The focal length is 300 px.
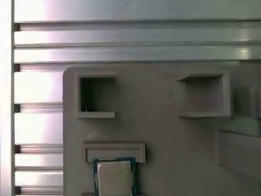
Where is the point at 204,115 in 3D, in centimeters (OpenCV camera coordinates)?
(5.9, 1.4, 24.6)

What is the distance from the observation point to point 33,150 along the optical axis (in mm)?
278

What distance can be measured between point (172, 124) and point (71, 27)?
13.5 centimetres

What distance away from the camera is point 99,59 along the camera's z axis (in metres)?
0.29

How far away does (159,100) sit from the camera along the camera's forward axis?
0.930ft

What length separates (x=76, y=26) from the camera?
0.29 m

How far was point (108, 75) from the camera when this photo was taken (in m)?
0.24

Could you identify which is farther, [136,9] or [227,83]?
[136,9]

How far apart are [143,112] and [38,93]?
10.3 centimetres

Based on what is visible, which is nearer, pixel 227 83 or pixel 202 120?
pixel 227 83

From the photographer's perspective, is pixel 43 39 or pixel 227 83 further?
pixel 43 39

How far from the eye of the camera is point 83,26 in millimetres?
287

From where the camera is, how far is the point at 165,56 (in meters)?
0.29

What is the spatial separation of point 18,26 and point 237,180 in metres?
0.26

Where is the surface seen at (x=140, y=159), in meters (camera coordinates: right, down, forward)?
(0.008, 0.055, 0.267)

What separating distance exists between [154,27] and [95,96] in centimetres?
8.8

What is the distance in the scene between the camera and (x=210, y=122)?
0.29 m
